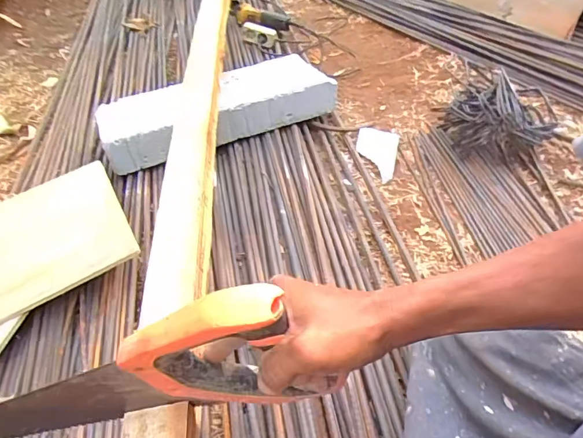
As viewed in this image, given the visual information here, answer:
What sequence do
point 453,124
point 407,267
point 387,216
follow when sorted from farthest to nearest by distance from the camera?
point 453,124
point 387,216
point 407,267

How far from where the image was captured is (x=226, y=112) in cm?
102.5

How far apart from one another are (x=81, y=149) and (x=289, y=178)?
1.832 ft

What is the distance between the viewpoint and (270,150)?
106.9 cm

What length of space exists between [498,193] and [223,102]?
2.113 ft

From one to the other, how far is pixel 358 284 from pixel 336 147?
0.418m

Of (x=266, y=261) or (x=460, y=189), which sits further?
(x=460, y=189)

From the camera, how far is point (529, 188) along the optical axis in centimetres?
95.8

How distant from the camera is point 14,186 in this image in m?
1.076

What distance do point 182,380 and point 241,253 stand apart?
543 millimetres

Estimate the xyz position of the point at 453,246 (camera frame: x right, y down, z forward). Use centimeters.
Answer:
(31.8, 5.4, 86.8)

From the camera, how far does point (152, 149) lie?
99.7 cm

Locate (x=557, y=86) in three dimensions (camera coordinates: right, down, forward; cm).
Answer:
(70.7, -35.2, 117.4)

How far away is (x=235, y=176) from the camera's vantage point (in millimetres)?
1005

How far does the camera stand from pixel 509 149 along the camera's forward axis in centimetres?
97.6

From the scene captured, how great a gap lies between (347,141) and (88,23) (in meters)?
1.209

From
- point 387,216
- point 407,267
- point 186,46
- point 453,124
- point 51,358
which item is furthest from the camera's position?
point 186,46

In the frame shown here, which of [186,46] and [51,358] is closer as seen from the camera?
[51,358]

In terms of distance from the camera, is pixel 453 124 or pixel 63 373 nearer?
pixel 63 373

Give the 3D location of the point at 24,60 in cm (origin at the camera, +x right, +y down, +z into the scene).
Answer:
(-90.0, -53.2, 148.8)

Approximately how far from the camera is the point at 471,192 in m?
0.967

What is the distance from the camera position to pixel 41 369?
70.5 centimetres

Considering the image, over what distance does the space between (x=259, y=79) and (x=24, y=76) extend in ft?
2.872
